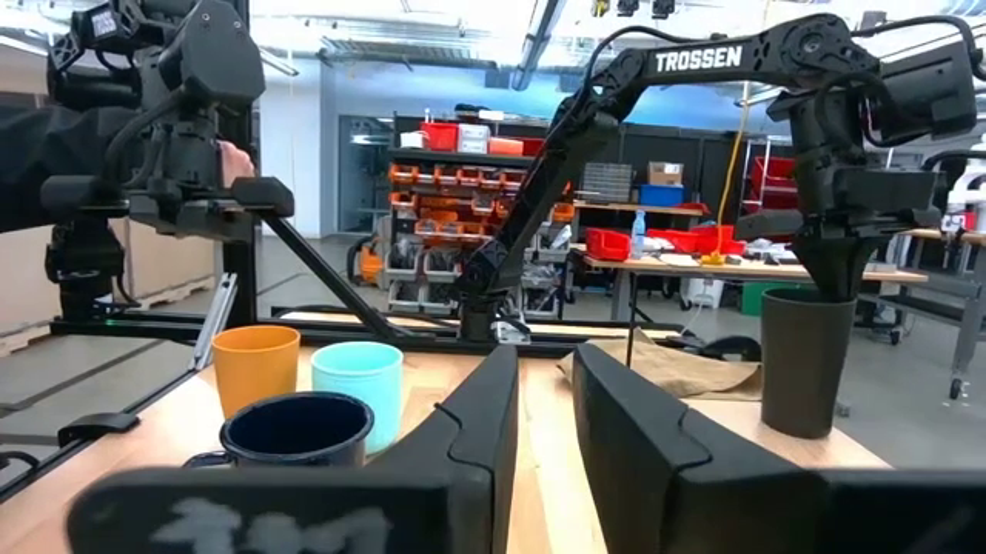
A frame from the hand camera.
1. Side of the orange cup with respect to the end effector: left or right?
left
2. how far do I still have to push forward to be even with the orange cup
291 mm
3. In the gripper's frame, where vertically is the orange cup compared with the gripper's line of pointing?
177 mm down
